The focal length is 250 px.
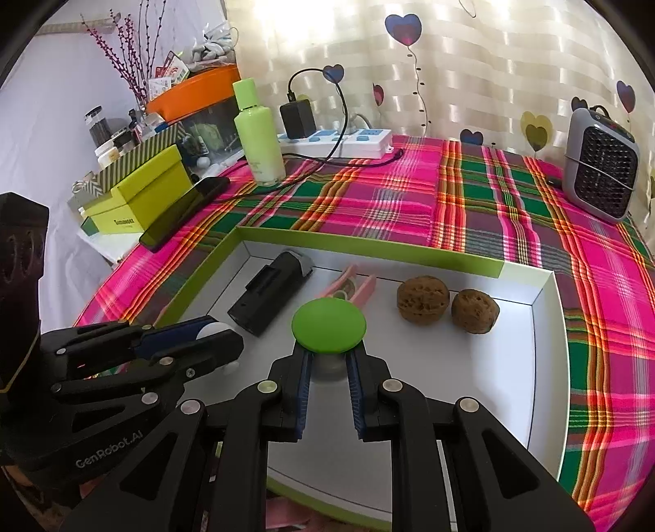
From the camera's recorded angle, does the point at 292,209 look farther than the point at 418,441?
Yes

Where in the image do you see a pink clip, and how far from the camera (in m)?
(364,292), 0.156 m

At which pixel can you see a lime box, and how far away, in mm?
[138,201], 317 mm

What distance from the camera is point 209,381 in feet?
0.476

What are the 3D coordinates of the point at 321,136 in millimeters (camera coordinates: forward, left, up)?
(367, 6, 225)

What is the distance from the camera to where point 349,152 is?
335mm

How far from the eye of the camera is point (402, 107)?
37.1 centimetres

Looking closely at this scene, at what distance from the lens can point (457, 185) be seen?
0.248 m

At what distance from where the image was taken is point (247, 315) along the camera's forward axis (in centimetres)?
15.3

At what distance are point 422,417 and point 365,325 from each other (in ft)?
0.173

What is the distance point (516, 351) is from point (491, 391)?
0.032 m

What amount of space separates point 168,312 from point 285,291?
0.086 metres

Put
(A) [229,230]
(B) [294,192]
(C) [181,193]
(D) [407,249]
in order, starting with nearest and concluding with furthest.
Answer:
(D) [407,249] < (A) [229,230] < (B) [294,192] < (C) [181,193]

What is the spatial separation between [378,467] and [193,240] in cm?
28.8

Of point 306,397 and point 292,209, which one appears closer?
point 306,397

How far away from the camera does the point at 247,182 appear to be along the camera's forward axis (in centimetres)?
35.5

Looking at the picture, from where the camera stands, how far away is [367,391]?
0.076 m

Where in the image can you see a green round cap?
(329,324)

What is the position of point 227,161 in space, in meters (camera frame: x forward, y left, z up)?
(0.484, 0.215, 0.249)

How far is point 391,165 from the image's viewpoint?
30.4cm
